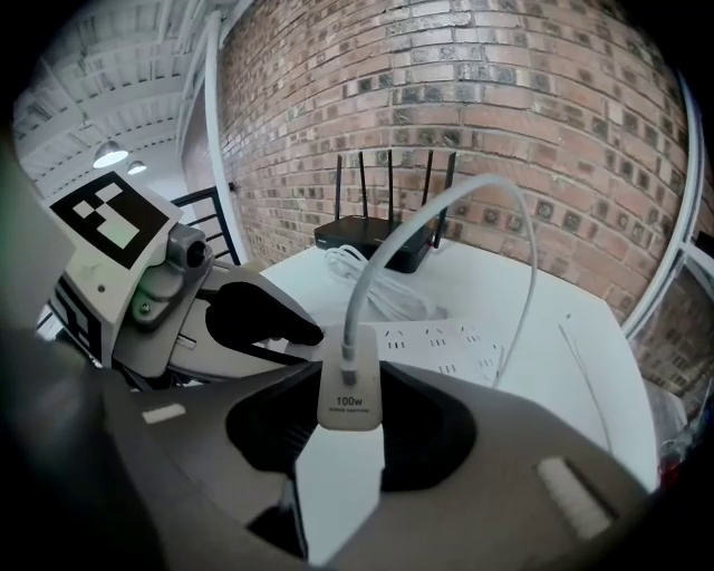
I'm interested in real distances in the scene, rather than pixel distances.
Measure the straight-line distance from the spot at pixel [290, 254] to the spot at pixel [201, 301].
100.7 cm

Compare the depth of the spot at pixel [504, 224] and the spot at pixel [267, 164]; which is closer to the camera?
The spot at pixel [504, 224]

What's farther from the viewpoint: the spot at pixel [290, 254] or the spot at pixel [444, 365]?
The spot at pixel [290, 254]

